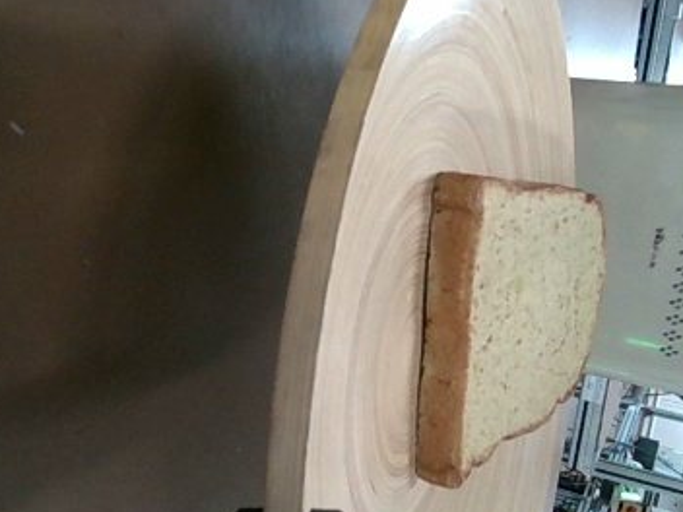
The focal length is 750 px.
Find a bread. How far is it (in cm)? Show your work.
Pixel: (513, 311)
Opposite edges: (500, 445), (521, 182)
Apparent size = sqrt((521 - 500)**2 + (445 - 182)**2) = 264 px
Physical size ~ 9.6 cm
Distance = focal length * physical size / apparent size = 750 * 9.6 / 264 = 27.3 cm
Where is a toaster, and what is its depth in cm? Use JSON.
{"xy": [668, 241], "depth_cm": 57.6}
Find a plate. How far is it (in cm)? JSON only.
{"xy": [385, 212], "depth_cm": 21.6}
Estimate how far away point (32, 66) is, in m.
0.18
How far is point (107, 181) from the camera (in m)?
0.21
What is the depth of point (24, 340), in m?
0.19
